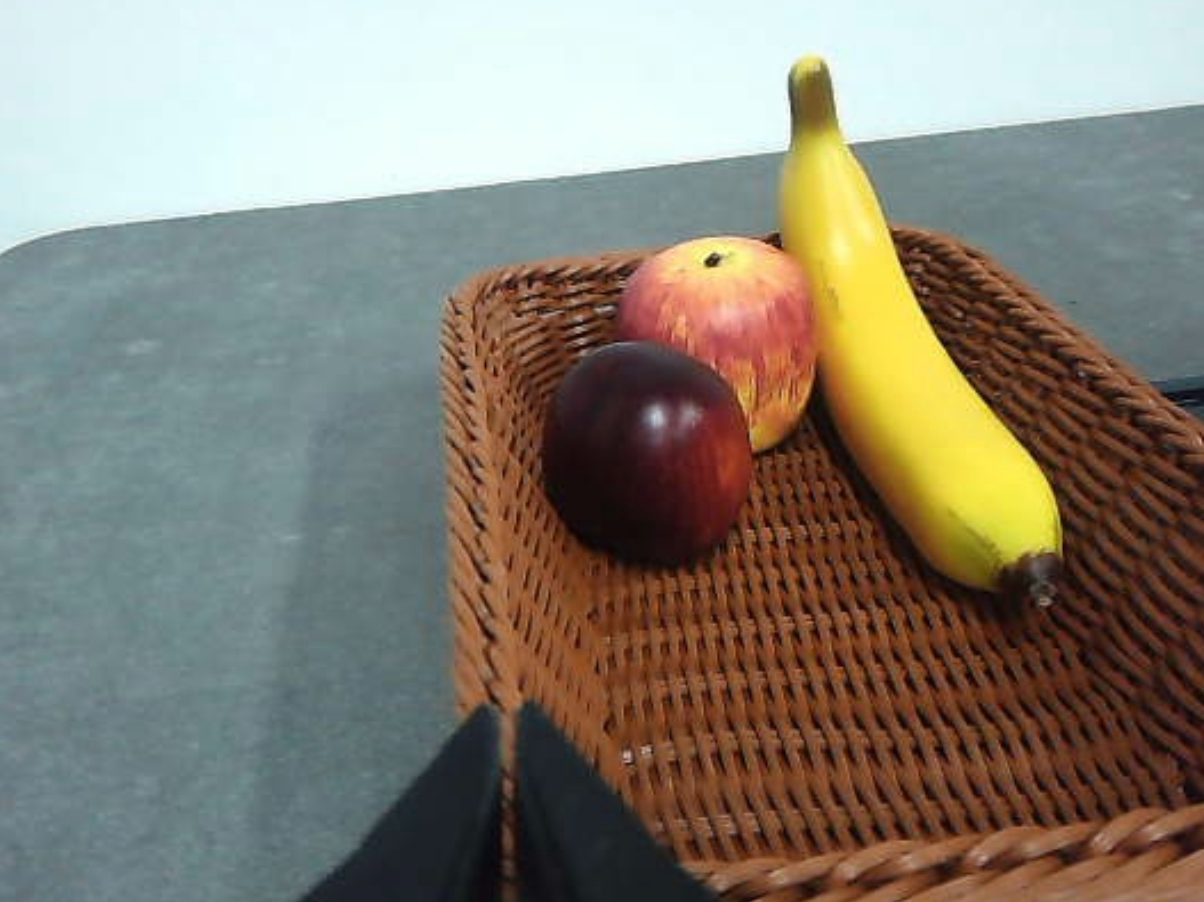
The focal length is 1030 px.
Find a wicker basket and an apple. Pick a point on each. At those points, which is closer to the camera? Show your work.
Wicker basket: pixel (515, 624), depth ~ 23.4 cm
Apple: pixel (732, 325), depth ~ 33.2 cm
Comparison: 23.4 < 33.2
Closer: wicker basket
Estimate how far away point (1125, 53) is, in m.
0.718
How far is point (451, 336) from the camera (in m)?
0.357
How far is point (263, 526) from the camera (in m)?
0.379
